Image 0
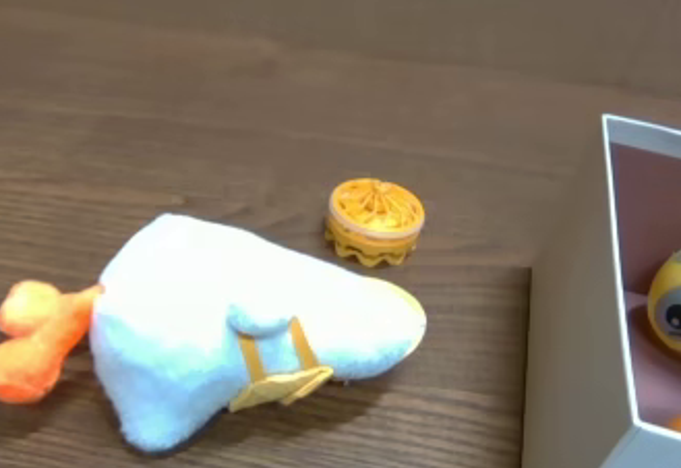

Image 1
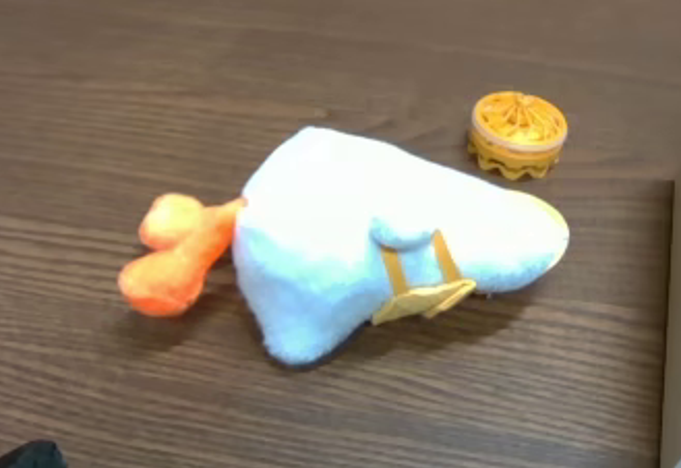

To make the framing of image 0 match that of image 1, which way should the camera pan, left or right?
left

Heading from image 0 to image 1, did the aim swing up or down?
down

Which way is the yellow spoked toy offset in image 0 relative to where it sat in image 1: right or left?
left

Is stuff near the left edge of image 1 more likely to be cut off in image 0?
yes

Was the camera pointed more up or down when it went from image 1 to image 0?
up

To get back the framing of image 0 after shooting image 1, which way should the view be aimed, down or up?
up

